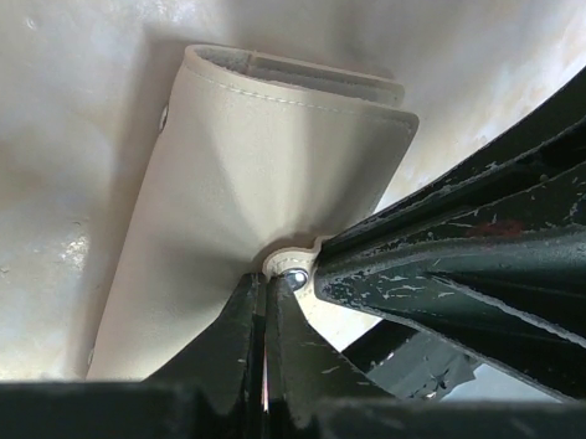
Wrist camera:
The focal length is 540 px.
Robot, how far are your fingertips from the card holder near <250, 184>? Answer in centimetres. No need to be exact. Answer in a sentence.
The card holder near <250, 184> is located 3 cm from the end effector's fingertips.
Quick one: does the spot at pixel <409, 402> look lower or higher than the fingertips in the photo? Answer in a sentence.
In the photo, the spot at pixel <409, 402> appears lower than the fingertips.
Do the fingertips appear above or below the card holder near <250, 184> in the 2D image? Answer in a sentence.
In the 2D image, the fingertips are below the card holder near <250, 184>.
